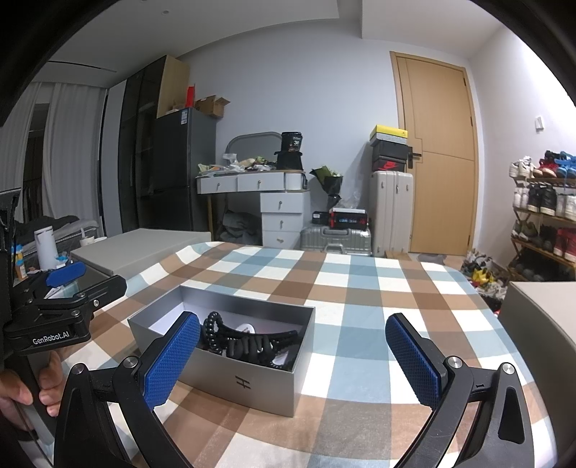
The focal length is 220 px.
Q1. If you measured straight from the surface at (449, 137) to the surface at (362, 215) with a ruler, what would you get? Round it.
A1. Around 1.4 m, point to point.

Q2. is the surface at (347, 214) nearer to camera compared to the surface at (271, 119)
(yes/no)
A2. Yes.

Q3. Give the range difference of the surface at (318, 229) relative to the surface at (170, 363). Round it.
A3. 1.4 m behind.

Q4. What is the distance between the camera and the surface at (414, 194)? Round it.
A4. Approximately 1.8 m.

